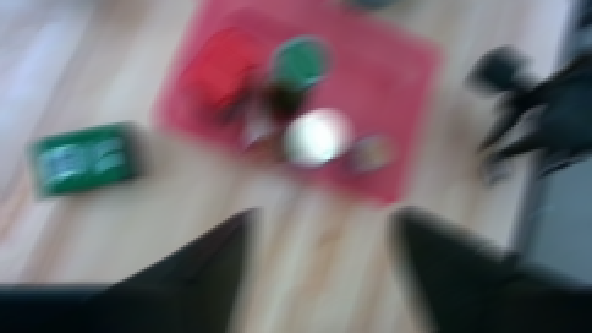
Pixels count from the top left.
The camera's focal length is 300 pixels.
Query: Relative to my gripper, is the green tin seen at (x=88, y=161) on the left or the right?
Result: left
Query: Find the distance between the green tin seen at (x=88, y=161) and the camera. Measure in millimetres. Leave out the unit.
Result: 288
